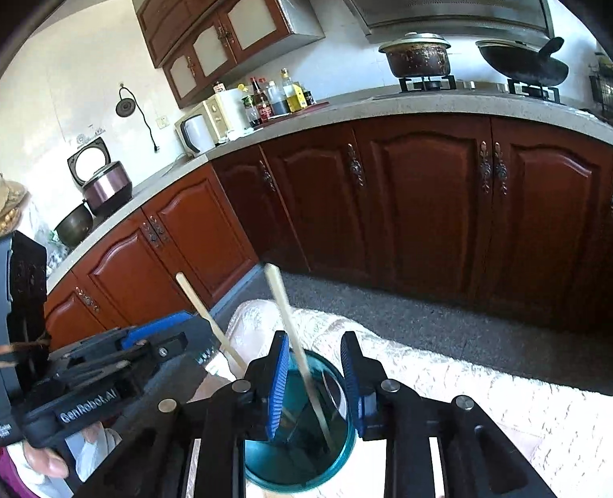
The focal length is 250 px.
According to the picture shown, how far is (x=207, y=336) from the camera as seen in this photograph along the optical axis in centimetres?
14.7

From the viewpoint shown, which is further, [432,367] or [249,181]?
[249,181]

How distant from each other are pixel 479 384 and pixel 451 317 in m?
0.78

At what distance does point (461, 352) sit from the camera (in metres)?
0.71

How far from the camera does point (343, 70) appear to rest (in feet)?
3.33

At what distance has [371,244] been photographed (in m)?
0.92

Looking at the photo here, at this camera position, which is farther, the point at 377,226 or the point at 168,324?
the point at 377,226

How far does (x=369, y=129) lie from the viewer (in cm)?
64.1

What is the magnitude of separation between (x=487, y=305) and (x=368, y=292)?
1.786 ft

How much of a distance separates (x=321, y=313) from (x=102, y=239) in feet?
3.24

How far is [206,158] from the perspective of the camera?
112.2 cm

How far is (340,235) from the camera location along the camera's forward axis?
98.1 centimetres

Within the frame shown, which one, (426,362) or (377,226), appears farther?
(377,226)

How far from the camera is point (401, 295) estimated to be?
101.5 cm

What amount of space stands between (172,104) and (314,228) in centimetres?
142.0

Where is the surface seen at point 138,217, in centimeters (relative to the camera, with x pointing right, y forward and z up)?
(-73.4, 90.1, 15.8)

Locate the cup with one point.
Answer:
(300, 453)

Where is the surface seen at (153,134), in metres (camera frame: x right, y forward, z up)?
(-1.020, 1.300, 0.801)
